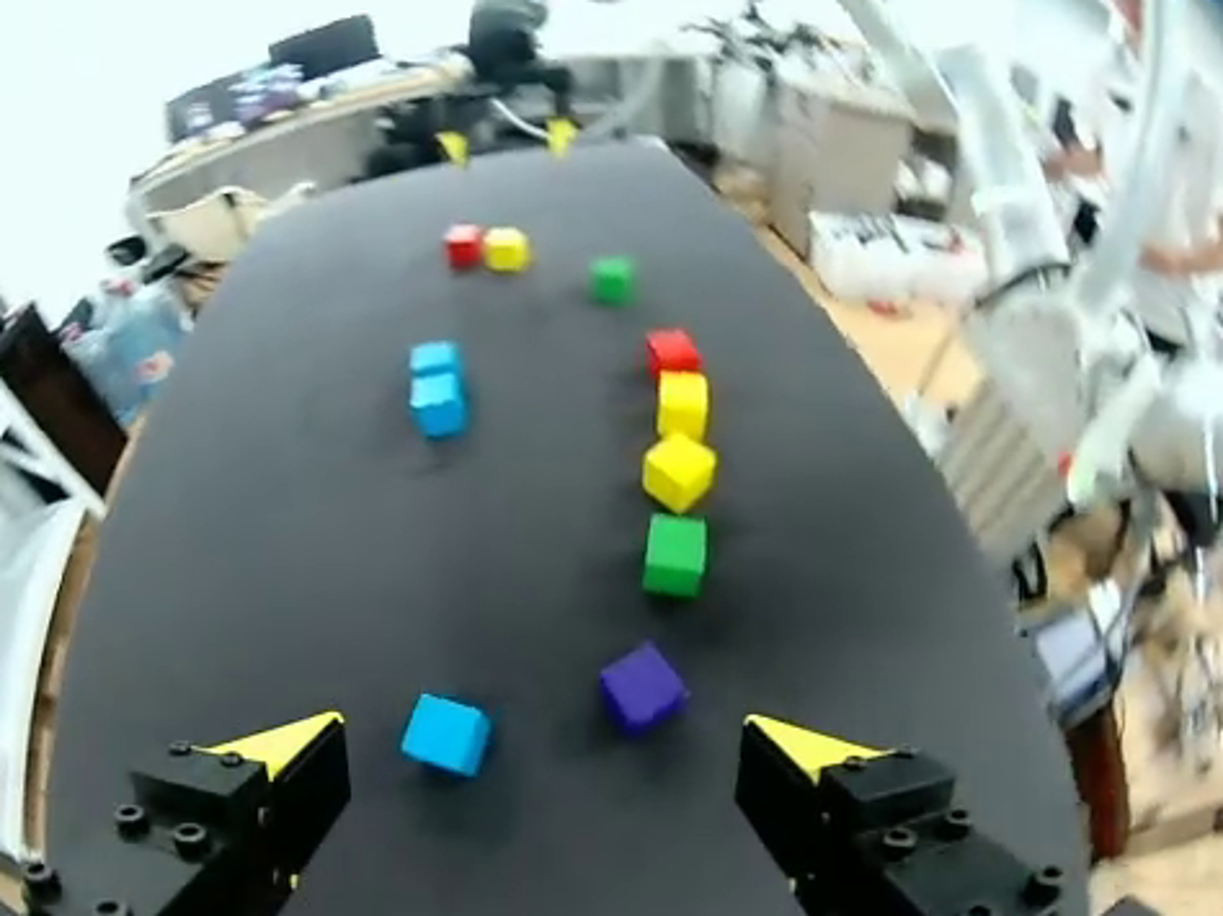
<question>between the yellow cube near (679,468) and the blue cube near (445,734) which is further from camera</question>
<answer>the yellow cube</answer>
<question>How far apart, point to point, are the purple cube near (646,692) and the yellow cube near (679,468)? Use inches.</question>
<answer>5.2 in</answer>
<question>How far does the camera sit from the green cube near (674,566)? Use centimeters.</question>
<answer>27.0 cm</answer>
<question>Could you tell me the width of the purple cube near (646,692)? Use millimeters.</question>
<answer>32 mm</answer>
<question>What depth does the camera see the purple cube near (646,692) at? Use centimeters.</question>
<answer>23.5 cm</answer>
